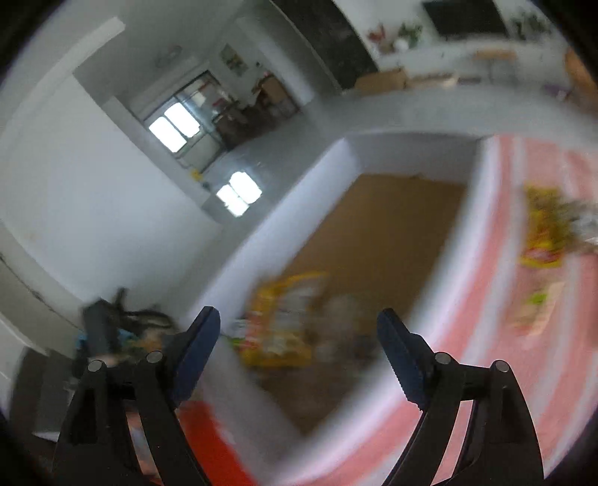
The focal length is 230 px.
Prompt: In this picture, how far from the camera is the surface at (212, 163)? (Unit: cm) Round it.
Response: 398 cm.

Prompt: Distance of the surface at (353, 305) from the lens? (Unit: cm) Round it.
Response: 28 cm.

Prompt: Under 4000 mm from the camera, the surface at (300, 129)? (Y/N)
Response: Y.

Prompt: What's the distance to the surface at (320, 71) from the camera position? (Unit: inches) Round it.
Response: 113 in.

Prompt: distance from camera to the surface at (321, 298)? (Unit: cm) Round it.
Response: 31 cm.

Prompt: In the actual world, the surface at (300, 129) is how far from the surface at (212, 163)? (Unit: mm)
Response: 2064 mm.

